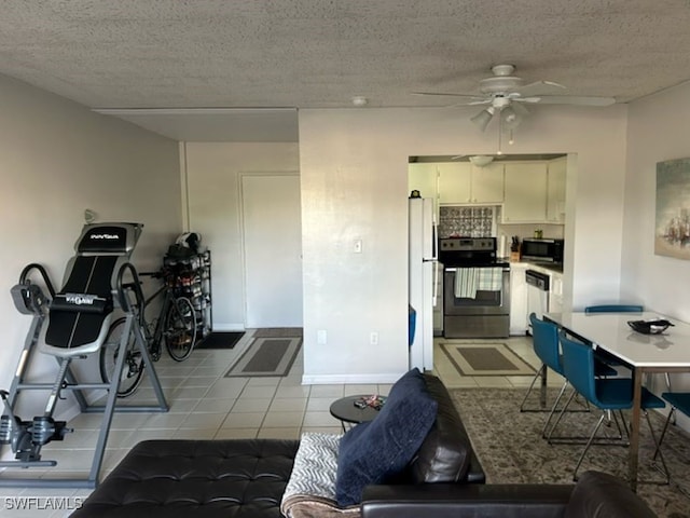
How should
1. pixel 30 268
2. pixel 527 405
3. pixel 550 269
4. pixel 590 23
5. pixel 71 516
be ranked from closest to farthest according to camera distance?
pixel 71 516 → pixel 590 23 → pixel 30 268 → pixel 527 405 → pixel 550 269

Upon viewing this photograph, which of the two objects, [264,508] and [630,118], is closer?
[264,508]

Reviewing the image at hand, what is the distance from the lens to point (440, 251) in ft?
18.7

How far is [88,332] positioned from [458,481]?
2.40 meters

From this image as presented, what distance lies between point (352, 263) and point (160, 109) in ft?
6.93

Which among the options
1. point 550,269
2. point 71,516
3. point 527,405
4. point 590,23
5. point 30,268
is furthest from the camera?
point 550,269

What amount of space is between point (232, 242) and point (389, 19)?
424 cm

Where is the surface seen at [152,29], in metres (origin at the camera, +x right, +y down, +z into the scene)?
(-0.95, -1.13, 2.16)

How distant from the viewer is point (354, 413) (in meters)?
2.28

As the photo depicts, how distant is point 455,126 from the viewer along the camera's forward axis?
151 inches

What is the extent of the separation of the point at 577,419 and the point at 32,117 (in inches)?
175

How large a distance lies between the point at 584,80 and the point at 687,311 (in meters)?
1.76

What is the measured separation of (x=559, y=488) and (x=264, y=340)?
4.39 metres

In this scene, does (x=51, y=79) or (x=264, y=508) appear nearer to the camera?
(x=264, y=508)

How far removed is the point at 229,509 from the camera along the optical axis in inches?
64.5

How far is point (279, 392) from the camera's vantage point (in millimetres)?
3826

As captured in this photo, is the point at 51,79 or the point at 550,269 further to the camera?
the point at 550,269

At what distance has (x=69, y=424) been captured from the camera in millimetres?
3289

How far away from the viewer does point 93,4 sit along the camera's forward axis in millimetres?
1894

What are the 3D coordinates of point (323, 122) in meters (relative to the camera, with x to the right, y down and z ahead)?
(-0.18, -1.18, 3.81)

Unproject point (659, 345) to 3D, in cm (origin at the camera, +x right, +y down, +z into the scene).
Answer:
(180, 50, 252)

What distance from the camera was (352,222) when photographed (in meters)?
3.90

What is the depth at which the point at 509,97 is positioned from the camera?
2.66 m
